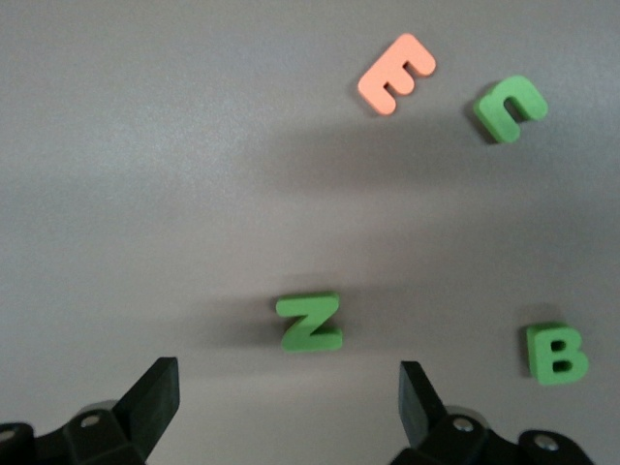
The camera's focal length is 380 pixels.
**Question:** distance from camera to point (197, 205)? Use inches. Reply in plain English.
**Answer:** It's roughly 7.4 inches from the lens.

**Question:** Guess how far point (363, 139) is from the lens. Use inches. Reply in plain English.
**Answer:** 6.9 inches from the camera.

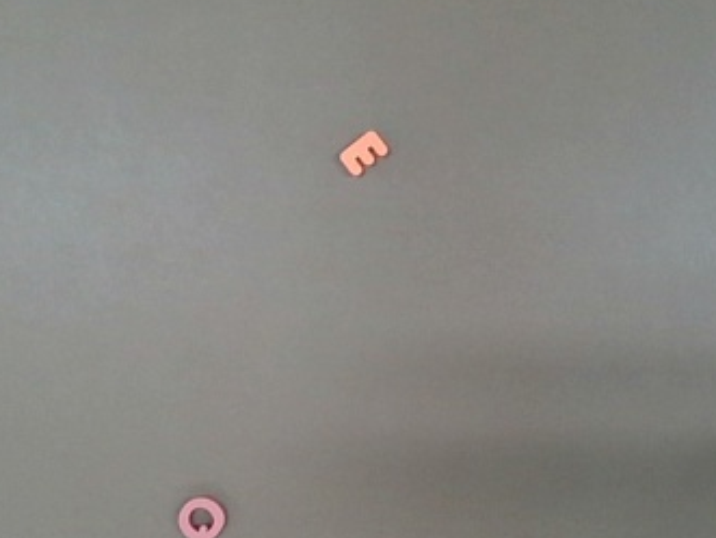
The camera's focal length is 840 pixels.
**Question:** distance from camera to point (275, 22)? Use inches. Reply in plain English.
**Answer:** It's roughly 24.0 inches from the lens.

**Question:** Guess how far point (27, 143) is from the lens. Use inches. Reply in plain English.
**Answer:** 23.6 inches from the camera.

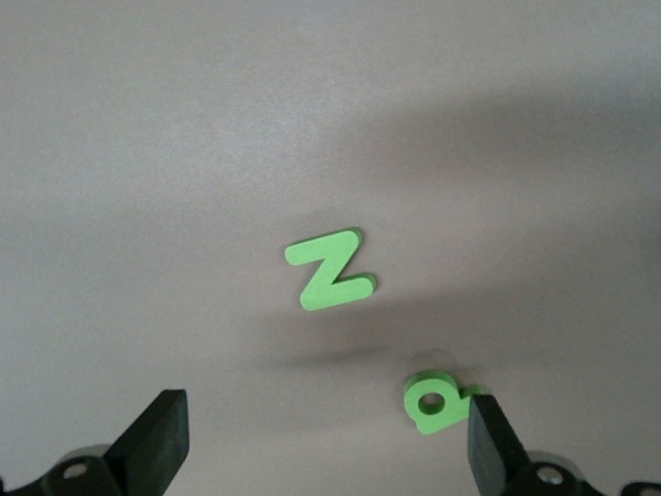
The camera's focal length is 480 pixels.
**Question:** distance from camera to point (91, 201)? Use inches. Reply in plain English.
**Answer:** It's roughly 8.6 inches from the lens.

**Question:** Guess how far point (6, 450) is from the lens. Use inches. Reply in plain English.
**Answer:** 10.2 inches from the camera.

